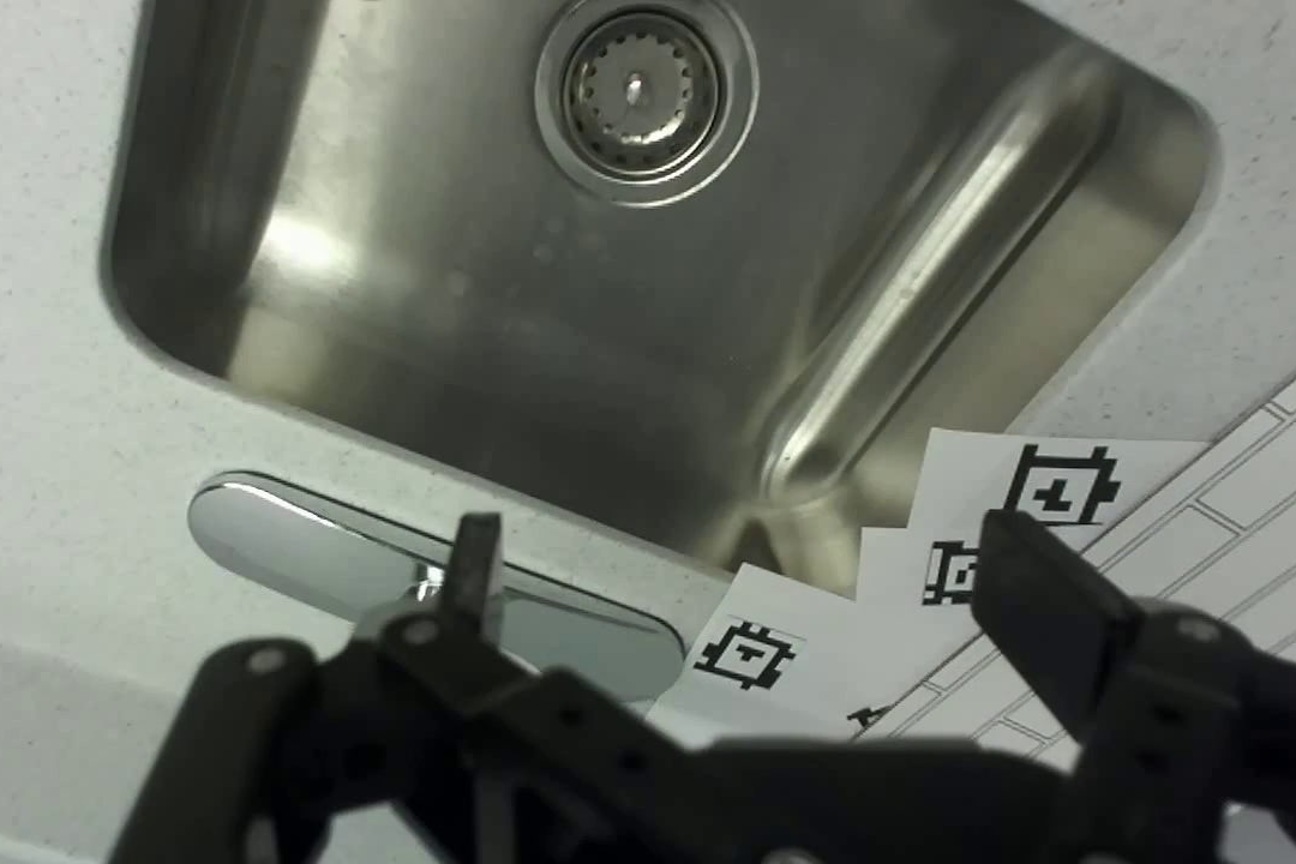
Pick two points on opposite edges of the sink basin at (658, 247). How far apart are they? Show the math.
Physical span ≈ 42.7 cm
Edge pixels: (108, 295), (1121, 295)
Span in the image = 1121 - 108 = 1013 px
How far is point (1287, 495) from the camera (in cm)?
39.2
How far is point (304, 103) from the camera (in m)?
0.467
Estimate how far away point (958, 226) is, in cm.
46.8
